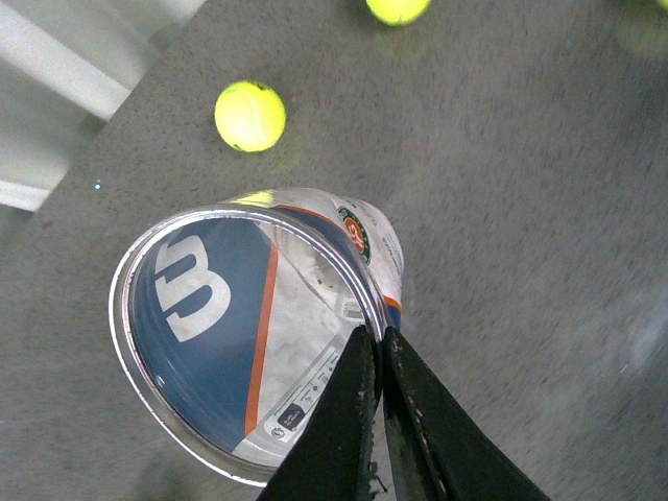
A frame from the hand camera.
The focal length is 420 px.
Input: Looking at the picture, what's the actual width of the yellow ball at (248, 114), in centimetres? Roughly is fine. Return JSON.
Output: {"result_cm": 7}
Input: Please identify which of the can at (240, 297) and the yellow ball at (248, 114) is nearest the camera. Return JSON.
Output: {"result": "can"}
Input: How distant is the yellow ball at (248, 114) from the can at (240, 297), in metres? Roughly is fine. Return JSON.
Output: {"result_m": 0.28}
